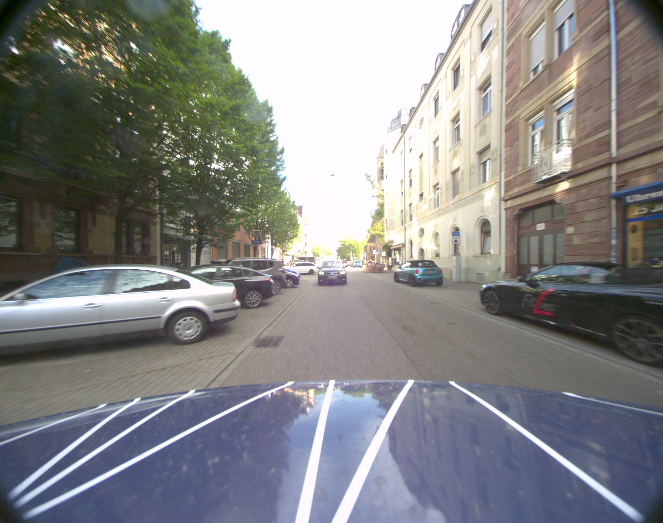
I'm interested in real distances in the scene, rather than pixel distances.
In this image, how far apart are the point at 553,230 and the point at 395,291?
257 inches

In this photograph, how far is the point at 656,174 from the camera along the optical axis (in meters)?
5.83

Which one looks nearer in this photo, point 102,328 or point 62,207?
point 102,328

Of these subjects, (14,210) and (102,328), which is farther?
(14,210)

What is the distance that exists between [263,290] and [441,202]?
50.8 ft

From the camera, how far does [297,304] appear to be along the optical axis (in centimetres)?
911

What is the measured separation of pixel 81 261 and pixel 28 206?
2776mm

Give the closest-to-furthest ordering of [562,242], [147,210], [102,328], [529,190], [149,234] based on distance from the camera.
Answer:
1. [102,328]
2. [562,242]
3. [529,190]
4. [147,210]
5. [149,234]

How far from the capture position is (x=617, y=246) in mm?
6623

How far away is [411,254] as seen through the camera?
82.8 feet

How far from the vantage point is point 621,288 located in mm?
3672

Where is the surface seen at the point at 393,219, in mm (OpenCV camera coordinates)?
(8073, -5966, 30931)

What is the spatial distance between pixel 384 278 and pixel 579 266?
42.0 ft

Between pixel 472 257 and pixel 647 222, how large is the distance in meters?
7.58

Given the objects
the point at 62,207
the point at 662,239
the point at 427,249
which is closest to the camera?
the point at 662,239

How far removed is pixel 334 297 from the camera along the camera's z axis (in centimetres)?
1060

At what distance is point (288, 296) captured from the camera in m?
10.9

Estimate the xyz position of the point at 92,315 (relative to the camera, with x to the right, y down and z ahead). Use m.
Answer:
(-3.69, 0.79, 3.58)

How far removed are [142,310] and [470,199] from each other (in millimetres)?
15758

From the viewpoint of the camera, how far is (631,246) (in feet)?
21.4

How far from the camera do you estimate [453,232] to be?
16.0 metres

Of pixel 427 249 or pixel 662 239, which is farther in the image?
pixel 427 249

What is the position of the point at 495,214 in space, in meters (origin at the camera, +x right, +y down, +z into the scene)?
(8.09, -2.45, 11.59)
